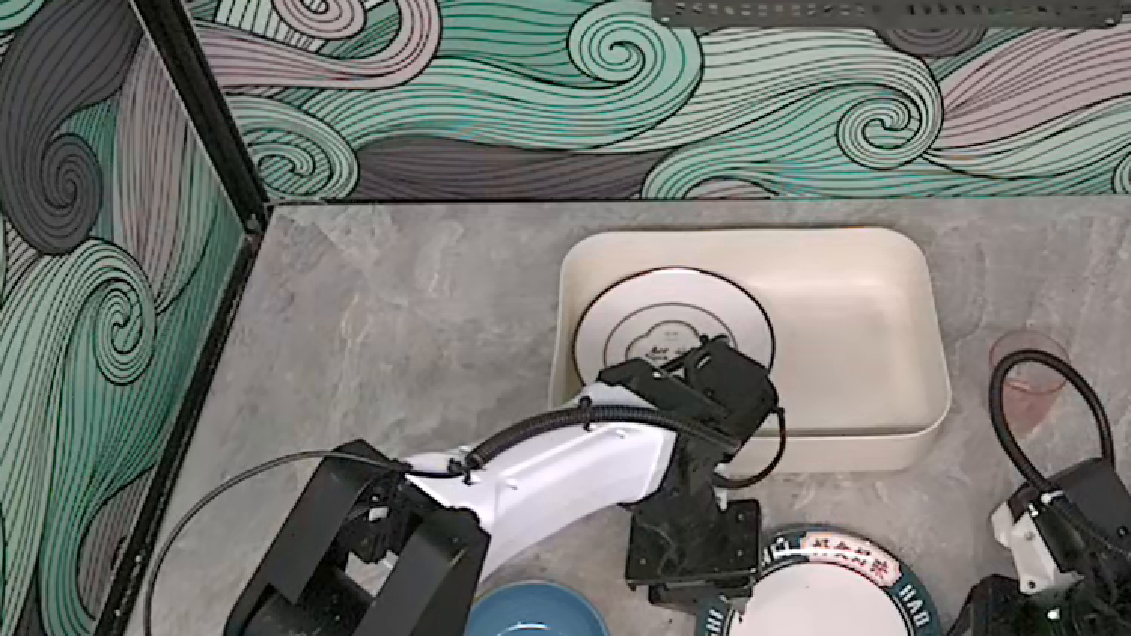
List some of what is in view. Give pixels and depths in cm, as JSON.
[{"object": "black text white plate", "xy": [649, 314], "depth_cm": 112.2}, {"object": "white plastic bin", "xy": [860, 380], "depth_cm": 108.8}, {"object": "pink plastic cup", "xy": [1032, 398], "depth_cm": 99.9}]
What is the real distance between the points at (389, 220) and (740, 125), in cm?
41.3
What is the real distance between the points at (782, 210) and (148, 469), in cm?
71.0
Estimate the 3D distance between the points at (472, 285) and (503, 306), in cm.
5.2
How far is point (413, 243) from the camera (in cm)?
121.4
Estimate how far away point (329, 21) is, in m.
1.11
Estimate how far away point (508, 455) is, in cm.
57.0
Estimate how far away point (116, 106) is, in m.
1.02
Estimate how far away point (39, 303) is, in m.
0.91
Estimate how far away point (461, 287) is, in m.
1.18
